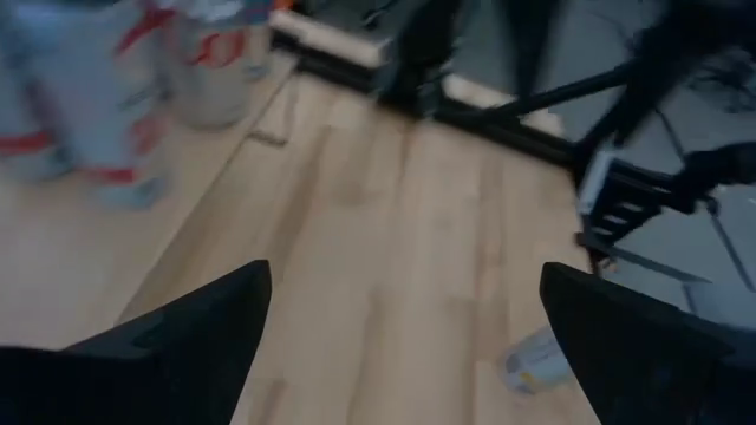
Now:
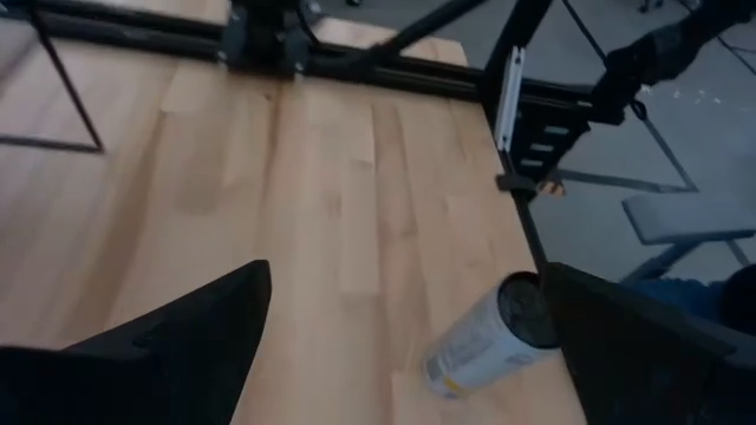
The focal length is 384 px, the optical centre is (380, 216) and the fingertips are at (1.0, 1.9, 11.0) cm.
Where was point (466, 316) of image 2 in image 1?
[540, 331]
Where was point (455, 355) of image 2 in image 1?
[534, 353]
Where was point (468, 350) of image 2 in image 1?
[545, 350]
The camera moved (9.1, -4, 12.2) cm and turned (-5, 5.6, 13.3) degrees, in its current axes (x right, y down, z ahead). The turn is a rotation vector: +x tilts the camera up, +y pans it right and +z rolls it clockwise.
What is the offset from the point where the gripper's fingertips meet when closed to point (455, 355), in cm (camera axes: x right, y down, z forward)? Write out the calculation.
Same point in image 1: (534, 353)
Lens distortion: small
Corrected for the turn = (534, 353) rotated by (5, -5.6, -13.3) degrees = (511, 280)
Parallax in y = 280 - 355 = -75 px
Pixels from centre = 280 - 216 = 64 px
Depth = (focal length * move down - pixels from centre * move ahead) / parallax = (384 * (-4) - 64 * 12.2) / (-75) = (-1536 - 780.8) / (-75) = -2316.8 / (-75) = 30.9 cm
Right of the camera = (x - centre x) * depth / focal length = (455 - 380) * 30.9 / 384 = 6.0 cm
Down from the camera = (y - centre y) * depth / focal length = (355 - 216) * 30.9 / 384 = 11.2 cm
From the fingertips = (right, down, depth) - fingertips = (6.0, 11.2, 30.9) - (1.0, 1.9, 11.0) = (5.0, 9.3, 19.9) cm
Is that point where the fingertips would close? no
